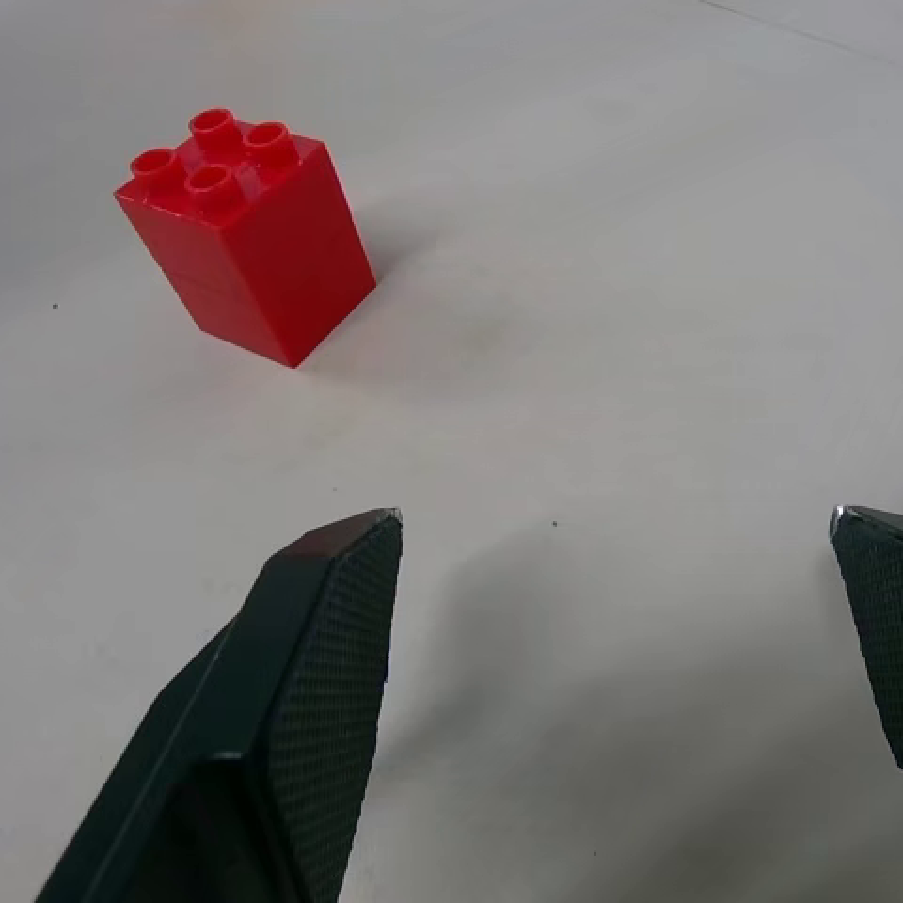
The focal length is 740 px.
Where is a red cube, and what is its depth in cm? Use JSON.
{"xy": [241, 211], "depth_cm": 13.4}
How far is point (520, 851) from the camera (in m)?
0.096
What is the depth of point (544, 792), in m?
0.100
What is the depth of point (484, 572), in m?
0.122
